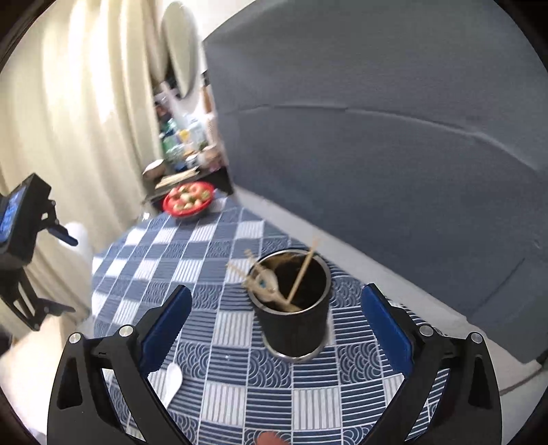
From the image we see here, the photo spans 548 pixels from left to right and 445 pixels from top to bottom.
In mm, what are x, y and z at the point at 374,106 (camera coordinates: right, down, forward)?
(157, -189, 261)

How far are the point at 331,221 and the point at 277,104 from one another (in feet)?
1.00

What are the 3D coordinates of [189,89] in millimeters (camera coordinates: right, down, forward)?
(-399, -661, 788)

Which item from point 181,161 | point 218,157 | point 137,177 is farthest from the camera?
point 137,177

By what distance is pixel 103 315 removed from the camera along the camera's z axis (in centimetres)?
38.9

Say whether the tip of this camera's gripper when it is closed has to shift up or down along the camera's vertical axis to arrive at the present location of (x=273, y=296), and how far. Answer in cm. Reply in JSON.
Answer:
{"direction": "down", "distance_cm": 5.5}

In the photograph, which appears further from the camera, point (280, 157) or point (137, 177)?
point (137, 177)

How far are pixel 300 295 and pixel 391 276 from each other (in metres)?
0.24

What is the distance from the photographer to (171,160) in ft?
3.56

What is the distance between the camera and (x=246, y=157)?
2.194 feet

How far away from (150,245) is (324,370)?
0.61 m

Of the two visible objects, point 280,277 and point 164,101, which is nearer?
point 280,277

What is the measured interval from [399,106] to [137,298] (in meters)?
0.67

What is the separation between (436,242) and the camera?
0.28 metres

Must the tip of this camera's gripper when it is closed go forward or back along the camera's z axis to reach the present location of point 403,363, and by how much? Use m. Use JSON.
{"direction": "back", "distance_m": 0.071}

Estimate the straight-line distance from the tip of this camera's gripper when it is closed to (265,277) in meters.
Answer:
0.15

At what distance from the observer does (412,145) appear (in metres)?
0.24

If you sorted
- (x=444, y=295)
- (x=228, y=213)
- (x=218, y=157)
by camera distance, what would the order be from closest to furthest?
(x=444, y=295)
(x=228, y=213)
(x=218, y=157)

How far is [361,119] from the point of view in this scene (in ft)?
0.96

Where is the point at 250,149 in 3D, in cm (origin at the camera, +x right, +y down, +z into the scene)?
(-7.0, -24.4, 62.2)

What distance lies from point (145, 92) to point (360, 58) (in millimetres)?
1304

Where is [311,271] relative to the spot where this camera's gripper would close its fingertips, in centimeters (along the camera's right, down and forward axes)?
(5.1, 2.2, 14.8)

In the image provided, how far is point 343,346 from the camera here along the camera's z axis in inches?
11.97

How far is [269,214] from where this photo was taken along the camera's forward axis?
64.4 cm

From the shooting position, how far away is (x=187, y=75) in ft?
3.26

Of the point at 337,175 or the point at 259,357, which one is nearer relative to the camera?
the point at 259,357

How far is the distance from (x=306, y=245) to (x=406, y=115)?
1.222 ft
